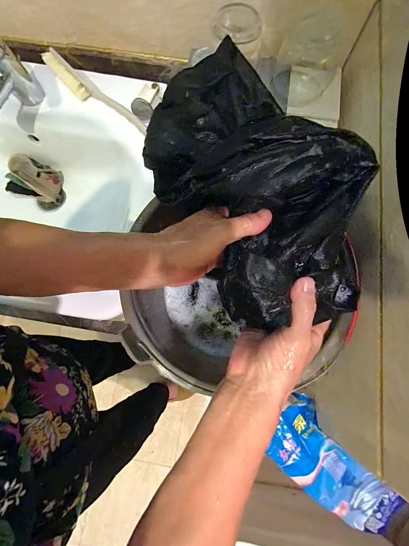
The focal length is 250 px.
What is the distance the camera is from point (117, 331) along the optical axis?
1.492 ft

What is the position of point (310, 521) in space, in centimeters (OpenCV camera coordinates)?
(33.1, 77.3, 78.9)

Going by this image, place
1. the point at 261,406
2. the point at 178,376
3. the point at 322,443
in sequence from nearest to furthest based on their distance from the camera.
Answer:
1. the point at 261,406
2. the point at 178,376
3. the point at 322,443

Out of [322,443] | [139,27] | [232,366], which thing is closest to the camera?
[232,366]

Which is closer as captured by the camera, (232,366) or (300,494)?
(232,366)

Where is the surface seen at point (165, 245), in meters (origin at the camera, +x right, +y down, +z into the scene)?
(-0.033, -0.023, 0.211)

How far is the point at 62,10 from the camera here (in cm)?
43.7

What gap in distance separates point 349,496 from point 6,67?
0.83 meters

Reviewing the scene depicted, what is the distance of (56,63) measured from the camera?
434mm

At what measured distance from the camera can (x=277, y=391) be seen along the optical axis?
0.20m

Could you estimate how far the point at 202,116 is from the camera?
0.888 feet

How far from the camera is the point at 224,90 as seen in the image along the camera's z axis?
0.870ft

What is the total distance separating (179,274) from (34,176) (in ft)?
1.66

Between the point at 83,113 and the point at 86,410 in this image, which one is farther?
the point at 83,113

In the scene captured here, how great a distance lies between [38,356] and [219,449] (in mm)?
285

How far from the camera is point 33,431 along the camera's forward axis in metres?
0.27

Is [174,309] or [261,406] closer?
[261,406]

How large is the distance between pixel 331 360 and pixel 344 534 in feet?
2.96

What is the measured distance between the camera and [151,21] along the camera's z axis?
17.24 inches

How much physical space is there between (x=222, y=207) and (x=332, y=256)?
109mm

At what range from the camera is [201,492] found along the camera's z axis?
0.583 feet

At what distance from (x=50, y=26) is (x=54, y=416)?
25.53 inches

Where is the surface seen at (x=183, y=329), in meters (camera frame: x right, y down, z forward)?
(-0.034, 0.091, 0.412)
